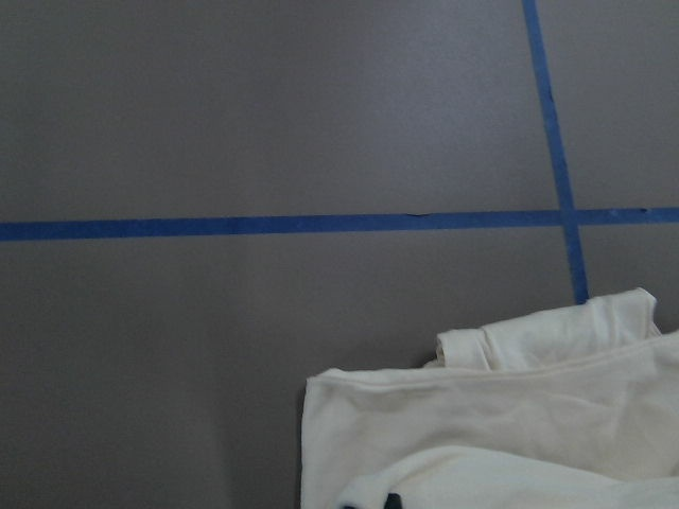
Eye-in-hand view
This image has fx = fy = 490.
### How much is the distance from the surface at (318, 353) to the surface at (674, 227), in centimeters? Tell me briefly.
Measured point to point, the surface at (318, 353) and the surface at (674, 227) are 23.9 centimeters apart.

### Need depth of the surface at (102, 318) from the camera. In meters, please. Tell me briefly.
Relative to the camera, the surface at (102, 318) sits at a depth of 0.264 meters.

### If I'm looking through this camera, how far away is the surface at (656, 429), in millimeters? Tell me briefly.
Measured from the camera, the surface at (656, 429) is 269 millimeters away.

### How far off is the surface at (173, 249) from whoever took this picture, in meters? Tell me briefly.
The surface at (173, 249) lies at roughly 0.275 meters from the camera.

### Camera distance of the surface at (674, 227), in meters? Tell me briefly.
Relative to the camera, the surface at (674, 227) sits at a depth of 0.311 meters.

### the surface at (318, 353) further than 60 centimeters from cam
no

